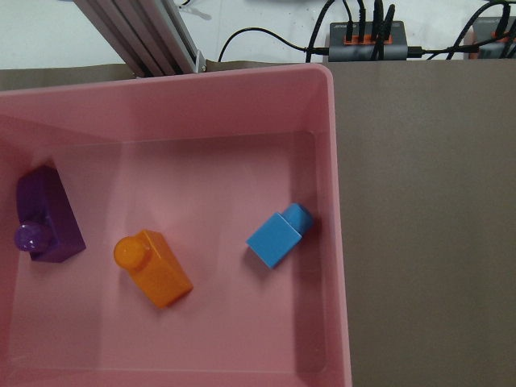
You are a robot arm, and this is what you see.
**Question:** Suppose something hits the orange block @ (143, 254) on the side next to the purple block @ (47, 233). Does the orange block @ (143, 254) move left or right in the image?
A: left
B: right
**Answer:** B

**Question:** Would denying that the orange block @ (143, 254) is to the left of the purple block @ (47, 233) be a mistake?
A: no
B: yes
**Answer:** A

